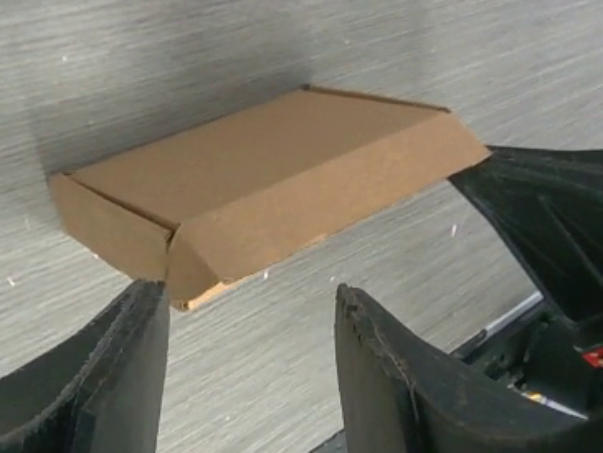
Current distance from fingertips to the box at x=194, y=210 in centimetres? No need to be exact. Digits only.
5
